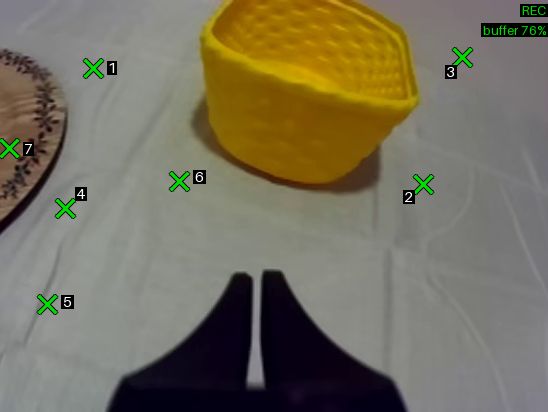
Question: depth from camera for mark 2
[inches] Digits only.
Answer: 16.7

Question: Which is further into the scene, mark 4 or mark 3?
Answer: mark 3

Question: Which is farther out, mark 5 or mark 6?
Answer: mark 6

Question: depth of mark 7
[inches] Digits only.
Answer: 12.3

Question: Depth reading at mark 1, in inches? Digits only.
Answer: 16.3

